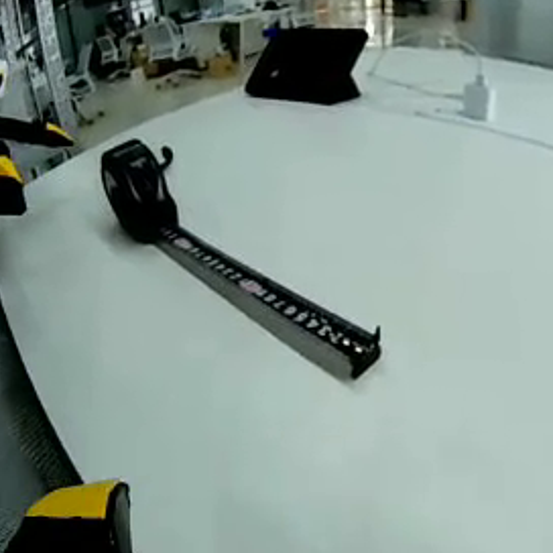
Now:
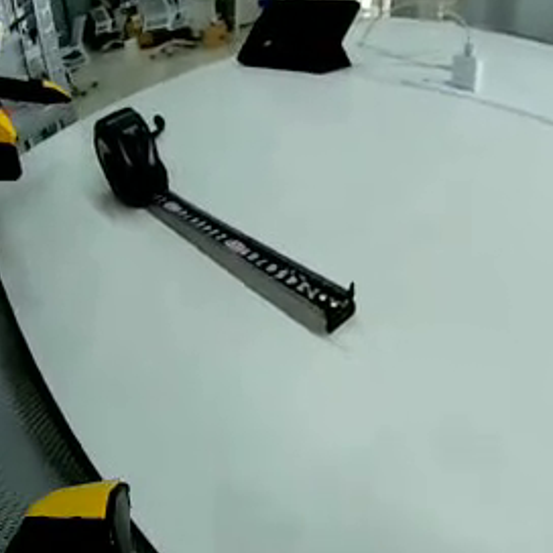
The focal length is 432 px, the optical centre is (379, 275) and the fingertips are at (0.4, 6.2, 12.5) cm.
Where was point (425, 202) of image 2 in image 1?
[444, 236]
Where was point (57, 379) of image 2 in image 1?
[59, 409]
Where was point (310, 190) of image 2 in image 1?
[325, 226]
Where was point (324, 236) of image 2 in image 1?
[342, 276]
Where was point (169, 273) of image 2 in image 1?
[181, 312]
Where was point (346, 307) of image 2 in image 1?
[371, 352]
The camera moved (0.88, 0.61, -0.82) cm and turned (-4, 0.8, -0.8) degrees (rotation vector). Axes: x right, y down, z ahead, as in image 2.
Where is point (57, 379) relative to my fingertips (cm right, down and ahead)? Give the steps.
In image 1: (59, 409)
Lens distortion: too large to triangulate
Depth ≈ 21.1 cm
Right of the camera ≈ -20.3 cm
Down from the camera ≈ 6.5 cm
Offset = (right, down, depth) − fingertips = (-20.3, 6.5, 21.1) − (0.4, 6.2, 12.5) = (-20.7, 0.3, 8.6) cm
Between the fingers? no
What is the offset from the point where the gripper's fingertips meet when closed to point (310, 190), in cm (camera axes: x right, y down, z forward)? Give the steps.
In image 1: (325, 226)
Lens distortion: small
Corrected for the turn = (325, 226) rotated by (4, -0.8, 0.8) degrees = (319, 194)
Parallax in x = 319 − 310 = 9 px, too small to triangulate
Depth ≈ 35.0 cm
Right of the camera ≈ -5.8 cm
Down from the camera ≈ -7.1 cm
Offset = (right, down, depth) − fingertips = (-5.8, -7.1, 35.0) − (0.4, 6.2, 12.5) = (-6.2, -13.3, 22.5) cm
Between the fingers? no
